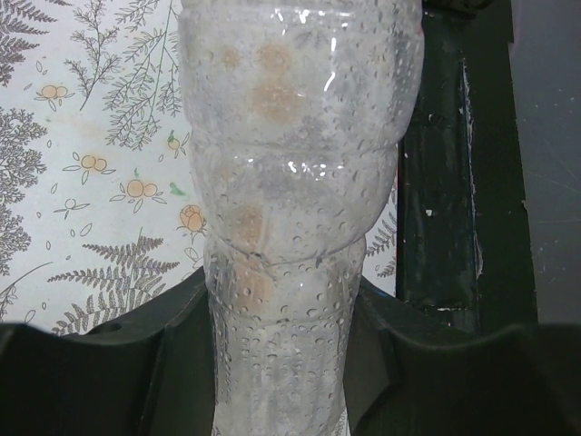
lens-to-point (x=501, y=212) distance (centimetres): 31
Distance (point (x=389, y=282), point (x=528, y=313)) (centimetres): 12
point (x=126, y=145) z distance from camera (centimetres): 25
